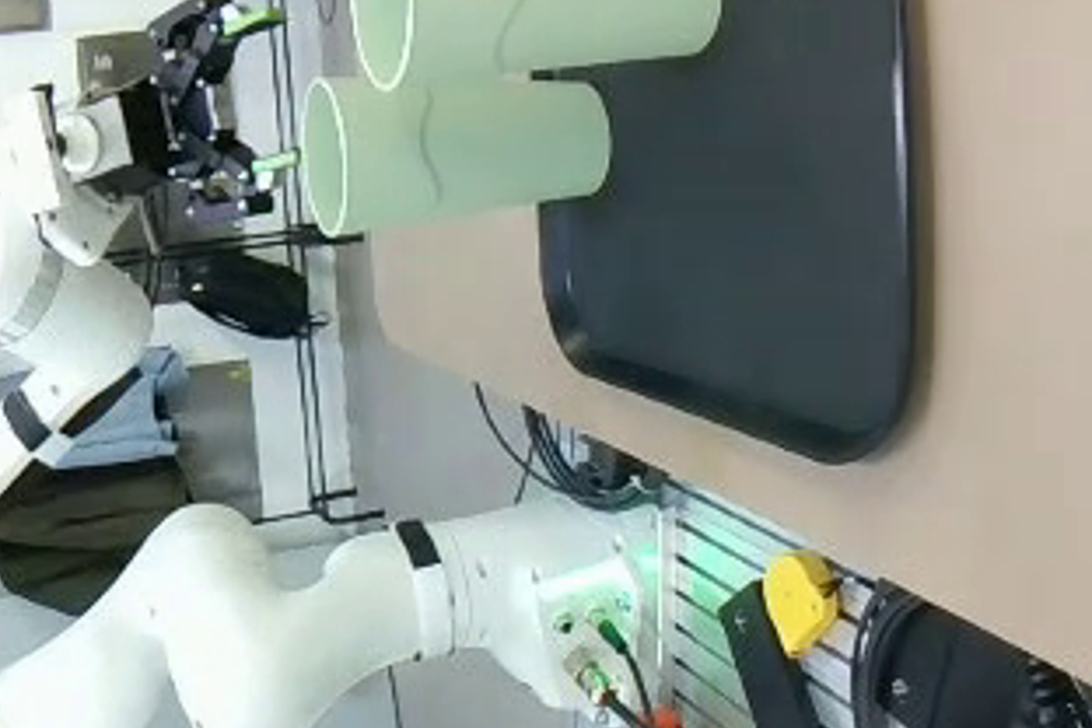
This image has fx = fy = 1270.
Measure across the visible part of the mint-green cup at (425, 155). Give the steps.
Physical span ≈ 17.2 cm
Opposite edges: (302, 155), (610, 155)
Span in pixels = 610 - 302 = 308 px
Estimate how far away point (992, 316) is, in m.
0.426
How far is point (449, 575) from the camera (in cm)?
102.0
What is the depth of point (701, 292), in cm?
62.0
